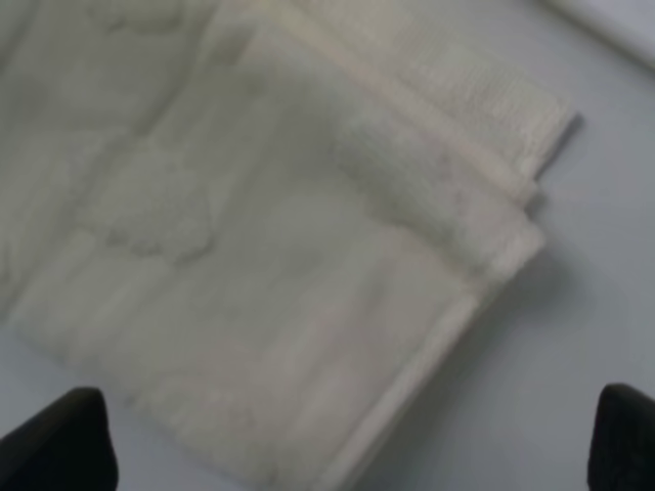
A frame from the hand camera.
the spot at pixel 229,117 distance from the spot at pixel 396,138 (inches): 1.8
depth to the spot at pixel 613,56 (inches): 6.7
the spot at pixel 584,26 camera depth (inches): 6.7
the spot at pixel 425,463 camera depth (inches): 7.1
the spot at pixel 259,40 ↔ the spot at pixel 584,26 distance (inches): 3.4
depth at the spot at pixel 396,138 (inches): 6.5
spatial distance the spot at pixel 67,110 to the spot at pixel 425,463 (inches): 5.6
